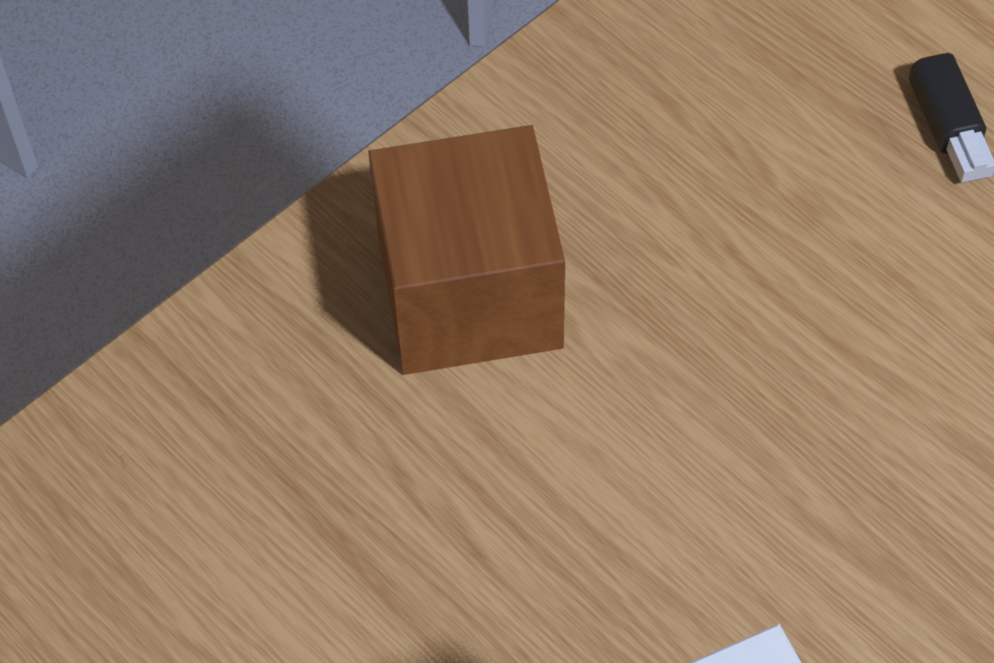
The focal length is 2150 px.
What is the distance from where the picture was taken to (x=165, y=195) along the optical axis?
6.108ft

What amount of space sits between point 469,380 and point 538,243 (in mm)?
62

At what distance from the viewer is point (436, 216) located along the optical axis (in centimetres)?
68.3

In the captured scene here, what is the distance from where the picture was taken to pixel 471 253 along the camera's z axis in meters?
0.675

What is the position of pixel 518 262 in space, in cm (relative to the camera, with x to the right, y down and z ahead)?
(0.7, -2.2, 67.3)

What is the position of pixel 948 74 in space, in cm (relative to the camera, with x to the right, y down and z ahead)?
(15.9, -9.1, 75.8)

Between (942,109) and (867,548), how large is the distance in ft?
0.549

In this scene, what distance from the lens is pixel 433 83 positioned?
1.920 meters

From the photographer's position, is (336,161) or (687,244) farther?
(336,161)

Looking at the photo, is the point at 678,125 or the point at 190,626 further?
the point at 678,125

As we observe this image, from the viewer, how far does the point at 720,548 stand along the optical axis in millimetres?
681

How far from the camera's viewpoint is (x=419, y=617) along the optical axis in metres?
0.670

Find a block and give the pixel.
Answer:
(469, 248)

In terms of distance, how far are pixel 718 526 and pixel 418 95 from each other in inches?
49.85

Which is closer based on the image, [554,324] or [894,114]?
[554,324]

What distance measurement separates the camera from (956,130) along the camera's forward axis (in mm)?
746

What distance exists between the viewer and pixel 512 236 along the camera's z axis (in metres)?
0.678

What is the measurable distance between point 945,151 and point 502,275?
182 millimetres
